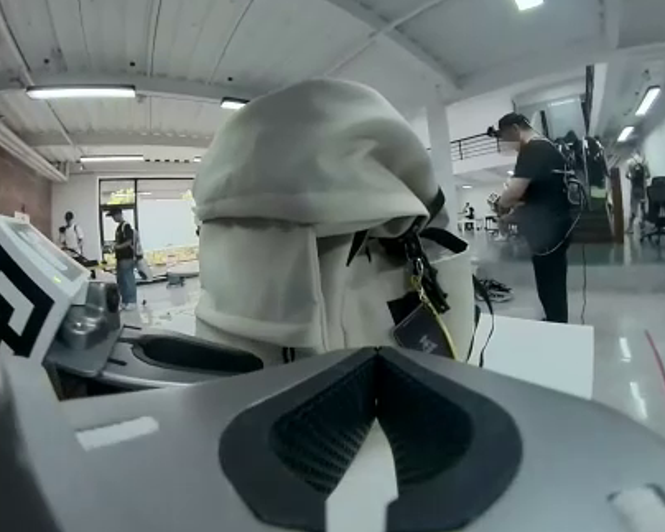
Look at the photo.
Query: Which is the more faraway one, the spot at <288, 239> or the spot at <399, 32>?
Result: spot at <399, 32>
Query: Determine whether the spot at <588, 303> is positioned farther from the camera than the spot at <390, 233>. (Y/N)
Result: Y
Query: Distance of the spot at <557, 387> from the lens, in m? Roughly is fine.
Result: 0.2
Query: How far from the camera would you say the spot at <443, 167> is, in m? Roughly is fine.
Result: 3.0
